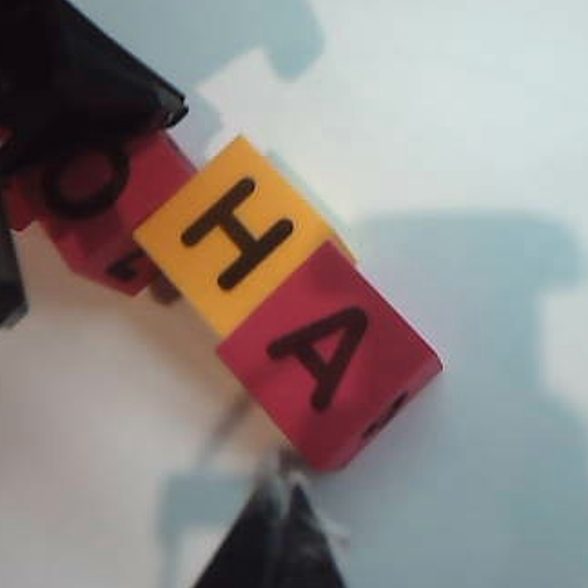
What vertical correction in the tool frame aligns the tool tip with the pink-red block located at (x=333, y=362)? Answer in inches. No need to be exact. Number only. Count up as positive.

-4

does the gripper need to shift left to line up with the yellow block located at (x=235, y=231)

yes

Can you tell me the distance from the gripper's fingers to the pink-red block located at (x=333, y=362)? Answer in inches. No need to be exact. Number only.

6

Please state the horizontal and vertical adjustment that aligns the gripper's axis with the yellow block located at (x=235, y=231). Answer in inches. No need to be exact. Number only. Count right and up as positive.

-1, -3

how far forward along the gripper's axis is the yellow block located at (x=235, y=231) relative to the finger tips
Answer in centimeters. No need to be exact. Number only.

16

